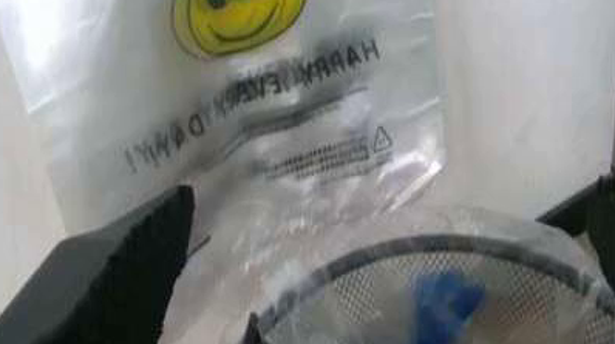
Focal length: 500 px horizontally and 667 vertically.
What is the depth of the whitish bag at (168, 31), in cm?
36.6
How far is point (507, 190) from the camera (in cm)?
63.3
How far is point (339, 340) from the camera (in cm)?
30.3
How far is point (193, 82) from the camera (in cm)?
36.8
